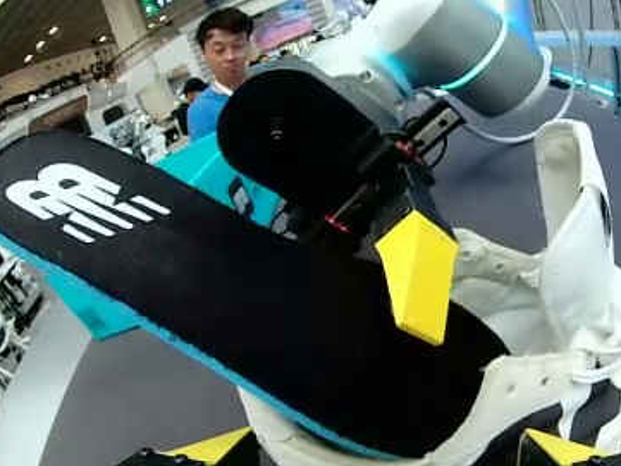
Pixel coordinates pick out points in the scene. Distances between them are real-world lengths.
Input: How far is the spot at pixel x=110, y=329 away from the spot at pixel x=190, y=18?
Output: About 7530 mm.
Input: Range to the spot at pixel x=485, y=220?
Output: About 351 mm.
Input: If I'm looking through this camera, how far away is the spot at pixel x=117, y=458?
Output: About 277 mm.
